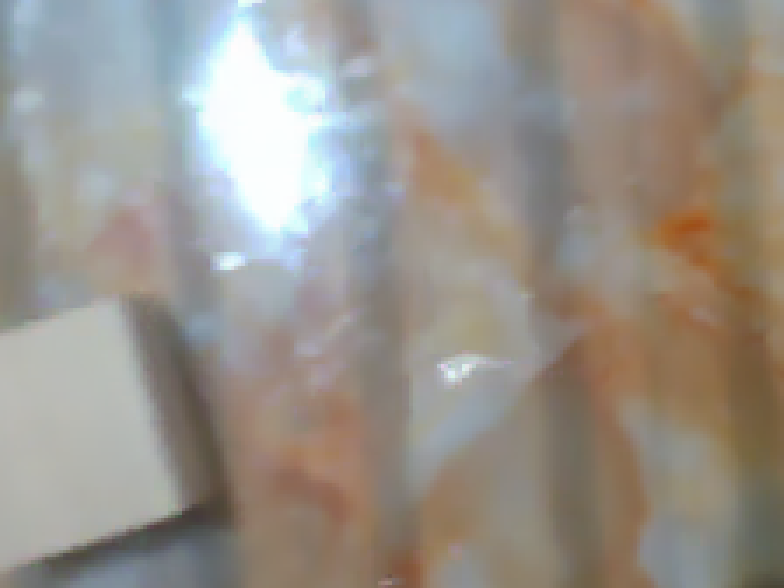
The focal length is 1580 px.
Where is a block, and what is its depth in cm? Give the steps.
Location: (57, 397)
Opposite edges: (31, 324), (103, 540)
Size in pixels = sqrt((103 - 31)^2 + (540 - 324)^2) = 228 px
Physical size: about 5.0 cm
Depth = focal length * physical size / size in pixels = 1580 * 5.0 / 228 = 34.6 cm
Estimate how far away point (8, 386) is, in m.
0.351
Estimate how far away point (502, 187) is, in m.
0.393
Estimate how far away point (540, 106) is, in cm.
39.2
